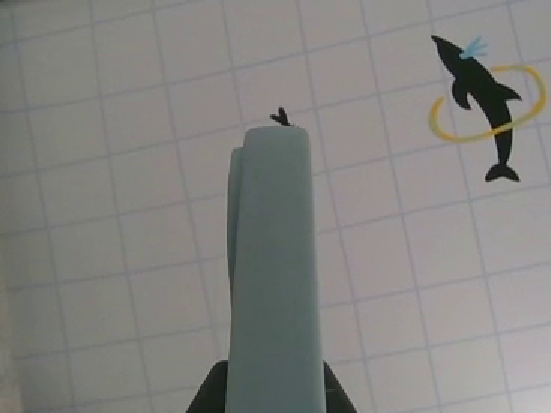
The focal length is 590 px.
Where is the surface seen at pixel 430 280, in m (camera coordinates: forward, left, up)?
(0.673, -0.175, -0.083)

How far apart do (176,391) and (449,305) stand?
32.7 centimetres

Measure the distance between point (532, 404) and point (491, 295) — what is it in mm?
128

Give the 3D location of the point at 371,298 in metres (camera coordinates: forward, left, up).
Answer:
(0.675, -0.109, -0.104)

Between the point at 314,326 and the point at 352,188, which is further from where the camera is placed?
the point at 352,188

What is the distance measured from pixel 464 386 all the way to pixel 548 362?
0.097 metres

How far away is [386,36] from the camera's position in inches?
26.93

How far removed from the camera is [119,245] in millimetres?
691

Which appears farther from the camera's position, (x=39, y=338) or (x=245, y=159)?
(x=39, y=338)

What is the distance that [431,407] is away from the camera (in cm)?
66.8

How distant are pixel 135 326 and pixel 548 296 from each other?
0.471m

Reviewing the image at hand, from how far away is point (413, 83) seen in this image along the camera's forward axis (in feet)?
2.234

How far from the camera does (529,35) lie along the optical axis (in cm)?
67.6

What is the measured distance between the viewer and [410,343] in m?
0.672

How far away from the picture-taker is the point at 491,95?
2.218ft

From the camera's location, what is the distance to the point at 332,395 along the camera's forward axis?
3.12 inches

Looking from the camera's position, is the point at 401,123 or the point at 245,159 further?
the point at 401,123

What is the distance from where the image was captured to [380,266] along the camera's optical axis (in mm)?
676

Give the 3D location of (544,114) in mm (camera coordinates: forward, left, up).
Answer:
(673, -306, 105)

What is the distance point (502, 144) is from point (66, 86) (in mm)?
517

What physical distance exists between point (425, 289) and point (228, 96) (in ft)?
1.039
